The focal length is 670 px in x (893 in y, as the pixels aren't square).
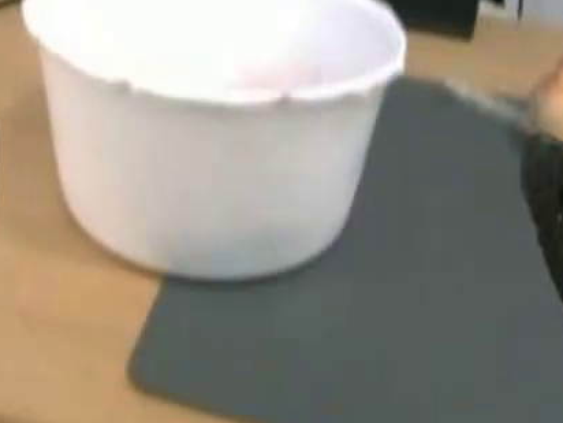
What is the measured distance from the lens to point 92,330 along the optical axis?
345 millimetres

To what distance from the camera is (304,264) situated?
0.404 meters

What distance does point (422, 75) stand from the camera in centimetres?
66.2

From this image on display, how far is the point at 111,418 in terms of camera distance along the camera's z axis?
308mm

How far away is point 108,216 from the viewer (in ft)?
1.221

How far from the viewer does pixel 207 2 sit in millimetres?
501

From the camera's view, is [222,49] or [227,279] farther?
[222,49]

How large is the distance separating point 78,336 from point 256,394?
3.78 inches

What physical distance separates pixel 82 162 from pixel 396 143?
26.5cm

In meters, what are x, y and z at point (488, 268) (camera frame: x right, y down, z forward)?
(0.125, 0.026, 0.424)

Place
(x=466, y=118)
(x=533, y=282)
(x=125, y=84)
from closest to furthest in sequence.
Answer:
(x=125, y=84)
(x=533, y=282)
(x=466, y=118)

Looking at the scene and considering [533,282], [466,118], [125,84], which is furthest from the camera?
[466,118]

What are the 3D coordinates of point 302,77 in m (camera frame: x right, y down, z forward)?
(0.014, -0.073, 0.481)

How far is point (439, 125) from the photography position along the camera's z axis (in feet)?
1.878

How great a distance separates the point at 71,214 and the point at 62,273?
0.145 feet

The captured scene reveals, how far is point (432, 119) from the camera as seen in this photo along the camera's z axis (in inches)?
22.85

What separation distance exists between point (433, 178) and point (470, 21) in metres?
0.293

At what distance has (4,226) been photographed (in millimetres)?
398

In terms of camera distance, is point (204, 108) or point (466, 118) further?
point (466, 118)

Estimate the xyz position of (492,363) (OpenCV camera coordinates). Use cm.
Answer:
(10.9, 5.9, 36.3)

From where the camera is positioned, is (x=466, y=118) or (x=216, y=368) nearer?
(x=216, y=368)

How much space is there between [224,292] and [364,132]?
0.104 metres

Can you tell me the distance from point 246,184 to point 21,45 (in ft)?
1.159
